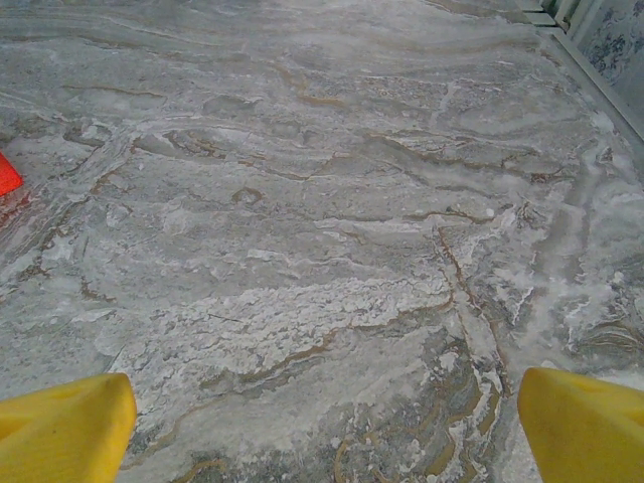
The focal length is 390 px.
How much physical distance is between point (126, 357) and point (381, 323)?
0.330 feet

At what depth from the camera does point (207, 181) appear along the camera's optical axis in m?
0.204

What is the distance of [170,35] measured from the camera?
289 millimetres

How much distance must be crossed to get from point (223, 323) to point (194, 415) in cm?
3.5

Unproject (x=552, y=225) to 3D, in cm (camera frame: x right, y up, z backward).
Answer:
(11.7, 0.8, -19.9)

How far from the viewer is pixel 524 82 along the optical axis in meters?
0.279

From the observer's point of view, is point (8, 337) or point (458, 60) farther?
point (458, 60)

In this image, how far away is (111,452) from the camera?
8.5 cm

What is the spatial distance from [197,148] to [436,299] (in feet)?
0.492

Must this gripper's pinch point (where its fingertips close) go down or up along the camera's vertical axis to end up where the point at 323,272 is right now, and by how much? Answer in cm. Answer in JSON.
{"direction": "up", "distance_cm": 2.2}

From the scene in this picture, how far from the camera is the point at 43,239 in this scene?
0.177m

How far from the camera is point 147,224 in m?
0.186

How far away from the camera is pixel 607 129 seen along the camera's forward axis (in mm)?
251

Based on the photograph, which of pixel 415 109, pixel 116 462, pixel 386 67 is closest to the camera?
pixel 116 462

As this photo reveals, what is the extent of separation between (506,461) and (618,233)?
0.442ft

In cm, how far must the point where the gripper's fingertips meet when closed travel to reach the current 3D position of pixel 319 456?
5.4

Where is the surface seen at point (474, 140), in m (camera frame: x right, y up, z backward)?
(0.091, 0.061, -0.237)

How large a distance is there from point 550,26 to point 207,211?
38.9cm

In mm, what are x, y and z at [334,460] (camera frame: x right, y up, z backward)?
(4, -74, -132)

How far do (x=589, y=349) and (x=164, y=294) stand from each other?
0.178 meters

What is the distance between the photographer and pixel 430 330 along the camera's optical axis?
0.161 m

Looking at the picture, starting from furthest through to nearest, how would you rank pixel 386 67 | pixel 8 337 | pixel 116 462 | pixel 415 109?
pixel 386 67 → pixel 415 109 → pixel 8 337 → pixel 116 462

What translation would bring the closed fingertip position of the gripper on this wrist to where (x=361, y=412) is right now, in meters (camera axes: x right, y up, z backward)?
(0.013, -0.026, -0.048)

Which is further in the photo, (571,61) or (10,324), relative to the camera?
(571,61)

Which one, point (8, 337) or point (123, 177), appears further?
point (123, 177)

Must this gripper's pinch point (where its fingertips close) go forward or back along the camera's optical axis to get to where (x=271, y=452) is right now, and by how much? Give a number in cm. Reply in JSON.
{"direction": "forward", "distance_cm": 3.9}

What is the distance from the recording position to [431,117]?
248 millimetres
